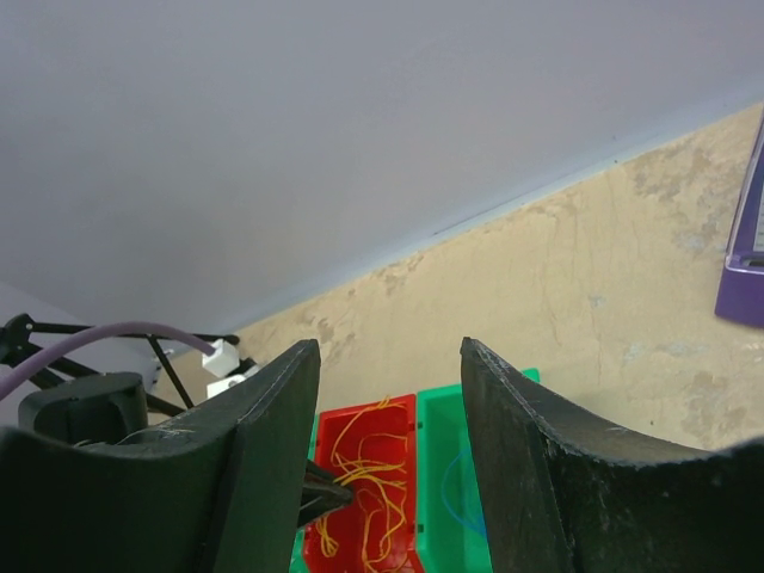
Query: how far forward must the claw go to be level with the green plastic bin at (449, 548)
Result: 0.8 centimetres more.
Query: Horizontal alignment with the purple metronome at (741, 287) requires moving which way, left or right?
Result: The purple metronome at (741, 287)? right.
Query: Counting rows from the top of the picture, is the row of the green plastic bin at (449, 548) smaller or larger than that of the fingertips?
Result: The row number is larger for the green plastic bin at (449, 548).
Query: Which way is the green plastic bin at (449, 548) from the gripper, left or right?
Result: Should be right.
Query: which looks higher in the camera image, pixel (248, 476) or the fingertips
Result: The fingertips are higher in the camera image.
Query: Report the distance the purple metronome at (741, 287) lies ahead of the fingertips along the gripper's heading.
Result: The purple metronome at (741, 287): 16.7 centimetres.
